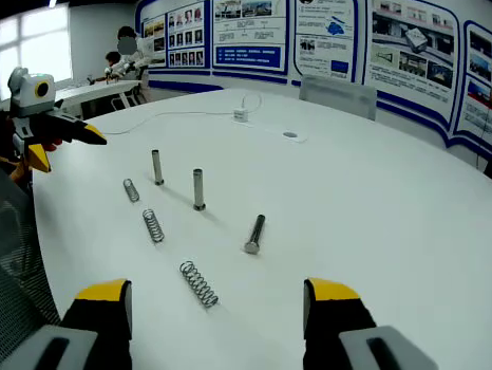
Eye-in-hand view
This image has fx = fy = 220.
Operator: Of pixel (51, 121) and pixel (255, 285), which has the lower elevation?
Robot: pixel (255, 285)
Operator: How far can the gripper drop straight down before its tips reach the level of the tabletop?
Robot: 78 mm
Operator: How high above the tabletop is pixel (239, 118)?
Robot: 16 mm
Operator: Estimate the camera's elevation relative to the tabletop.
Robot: 194 mm
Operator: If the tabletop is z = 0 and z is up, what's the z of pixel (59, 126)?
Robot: 126 mm
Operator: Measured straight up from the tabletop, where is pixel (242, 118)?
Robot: 18 mm
